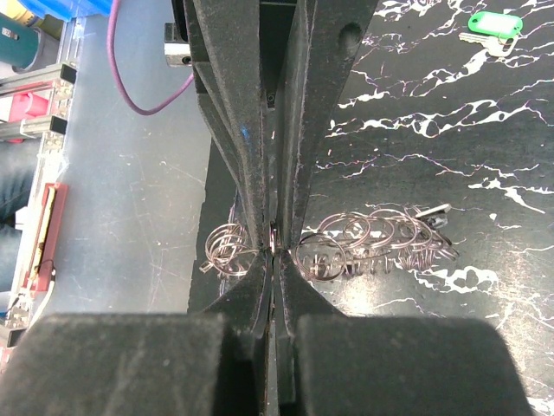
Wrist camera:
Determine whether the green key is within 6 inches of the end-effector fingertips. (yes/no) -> no
